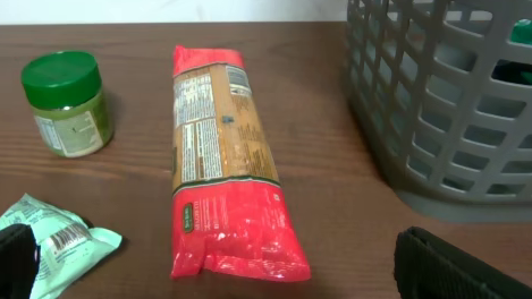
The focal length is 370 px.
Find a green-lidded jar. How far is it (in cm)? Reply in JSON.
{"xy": [61, 76], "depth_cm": 31.8}
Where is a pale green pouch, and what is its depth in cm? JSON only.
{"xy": [74, 245], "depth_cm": 24.0}
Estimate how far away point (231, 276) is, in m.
0.253
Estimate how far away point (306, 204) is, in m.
0.301
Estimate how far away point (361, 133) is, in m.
0.373
